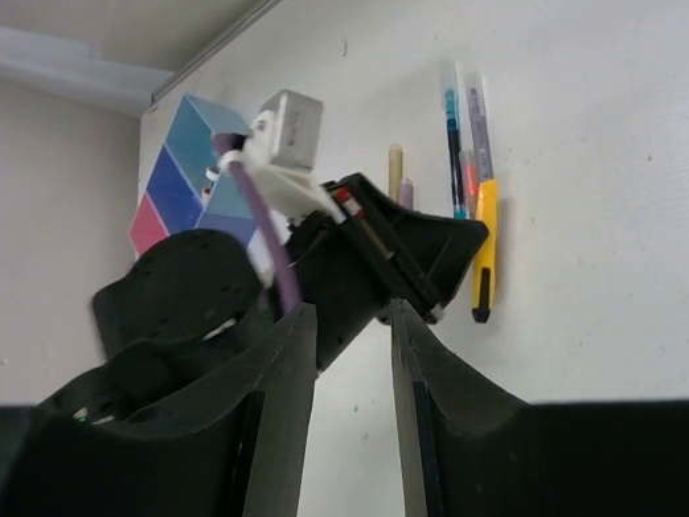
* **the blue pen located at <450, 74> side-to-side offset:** 2.9 in to the right
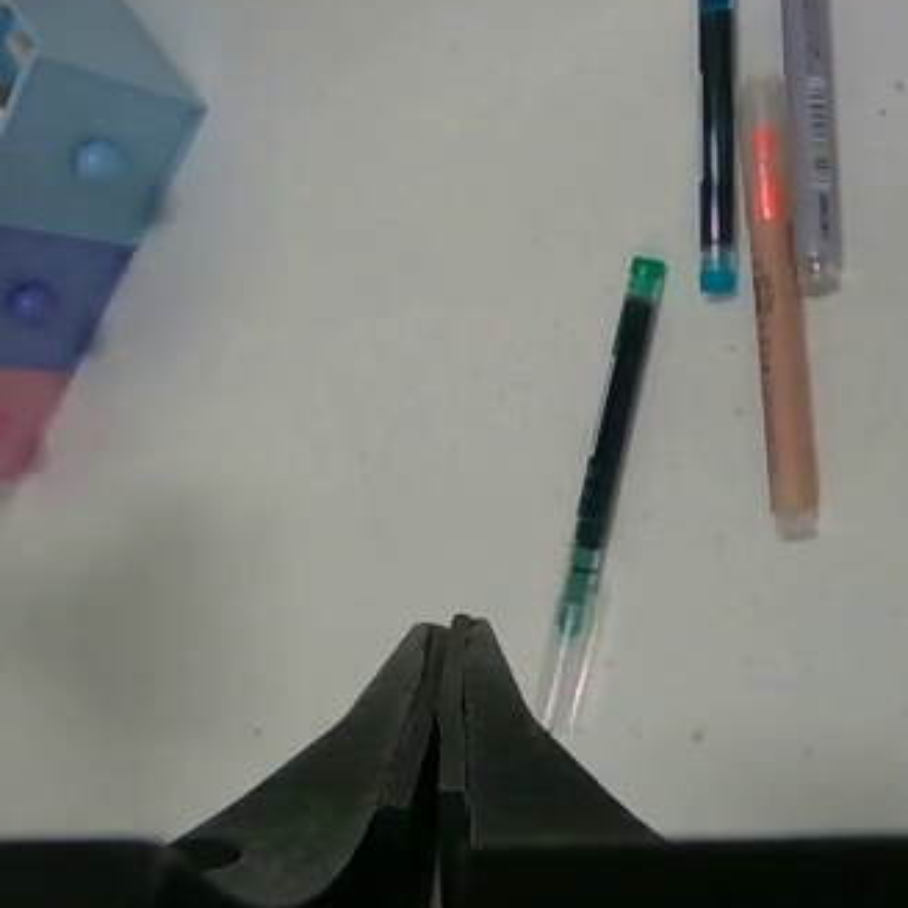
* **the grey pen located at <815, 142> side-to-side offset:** 3.4 in to the right
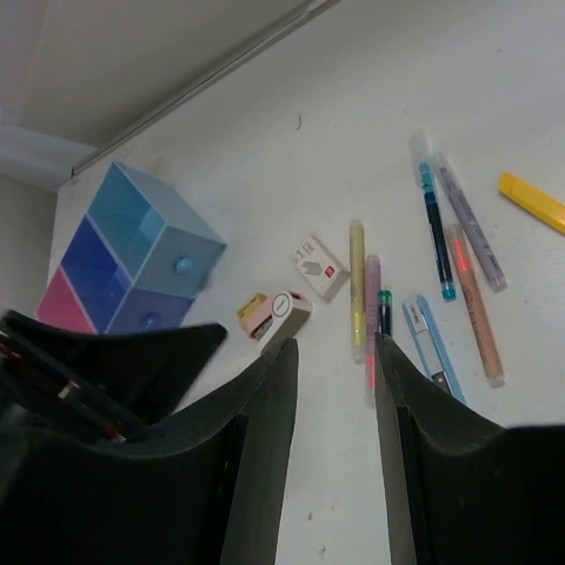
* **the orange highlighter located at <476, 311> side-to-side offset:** 3.6 in to the right
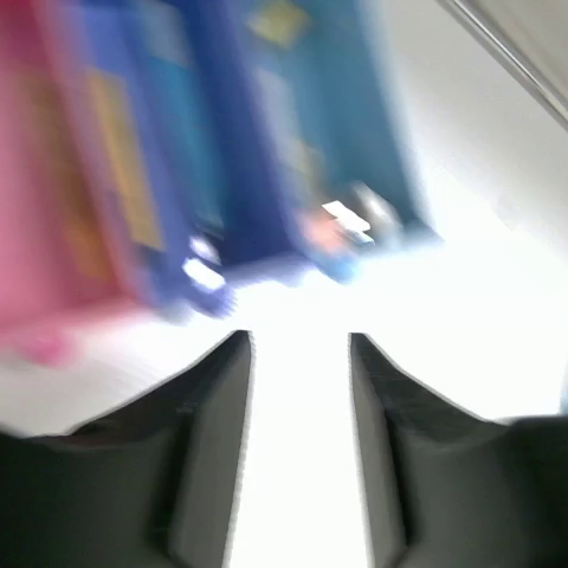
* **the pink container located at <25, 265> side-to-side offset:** 5.3 in to the left
